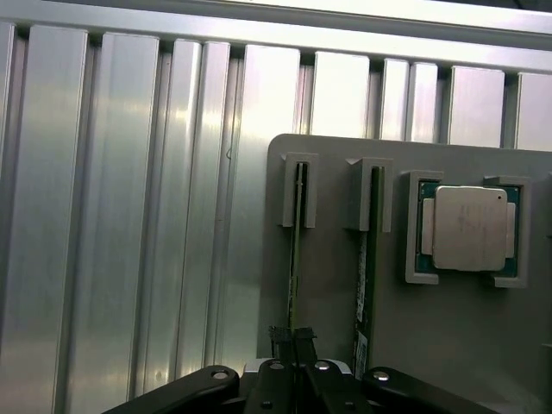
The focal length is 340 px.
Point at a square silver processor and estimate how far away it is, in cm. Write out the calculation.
Pixel: (470, 223)
Edges: (469, 271), (471, 187)
Apparent span = √((471 − 469)² + (271 − 187)²) = 84 px
True span ≈ 4.3 cm
Distance = focal length × true span / apparent span = 340 × 4.3 / 84 = 17.4 cm
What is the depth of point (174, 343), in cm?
18.5
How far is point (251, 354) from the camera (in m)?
0.185
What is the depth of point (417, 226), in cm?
17.5
